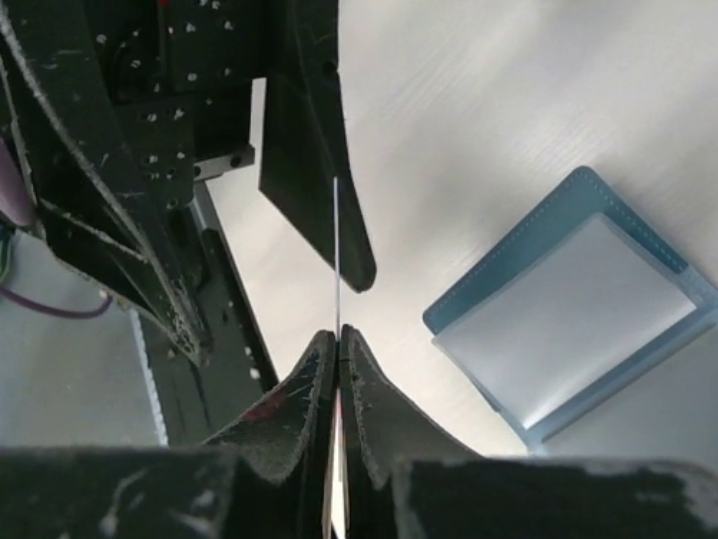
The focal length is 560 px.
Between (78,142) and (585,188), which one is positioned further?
(585,188)

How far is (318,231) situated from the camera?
221 mm

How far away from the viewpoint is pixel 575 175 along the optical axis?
0.765 ft

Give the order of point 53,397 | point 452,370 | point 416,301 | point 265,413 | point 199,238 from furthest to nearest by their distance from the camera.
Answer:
point 53,397, point 199,238, point 416,301, point 452,370, point 265,413

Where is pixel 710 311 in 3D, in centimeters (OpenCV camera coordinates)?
(13.3, 1.6, 21.3)

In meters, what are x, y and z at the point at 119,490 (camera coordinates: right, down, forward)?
(-0.014, 0.013, 0.032)

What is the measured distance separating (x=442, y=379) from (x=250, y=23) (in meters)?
0.194

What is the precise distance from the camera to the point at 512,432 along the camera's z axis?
0.266 meters

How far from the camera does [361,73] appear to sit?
38.3cm

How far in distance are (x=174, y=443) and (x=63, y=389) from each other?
24.1 cm

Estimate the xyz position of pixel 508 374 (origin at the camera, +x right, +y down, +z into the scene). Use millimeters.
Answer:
(68, 48, 257)

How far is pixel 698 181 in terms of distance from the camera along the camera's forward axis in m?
0.232

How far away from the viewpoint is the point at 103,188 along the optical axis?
16.2 centimetres

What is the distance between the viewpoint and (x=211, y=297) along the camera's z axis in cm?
44.7

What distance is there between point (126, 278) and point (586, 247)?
17.8 cm

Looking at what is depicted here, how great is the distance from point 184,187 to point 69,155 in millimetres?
50

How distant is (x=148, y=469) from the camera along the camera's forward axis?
1.30 inches

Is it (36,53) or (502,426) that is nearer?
(36,53)

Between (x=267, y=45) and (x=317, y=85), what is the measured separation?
0.027 meters

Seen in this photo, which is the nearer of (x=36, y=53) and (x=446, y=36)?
(x=36, y=53)

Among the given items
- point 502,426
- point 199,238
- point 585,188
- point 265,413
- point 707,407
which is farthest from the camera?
point 199,238

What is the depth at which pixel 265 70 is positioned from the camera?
216 millimetres

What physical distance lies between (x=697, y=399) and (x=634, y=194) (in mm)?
91
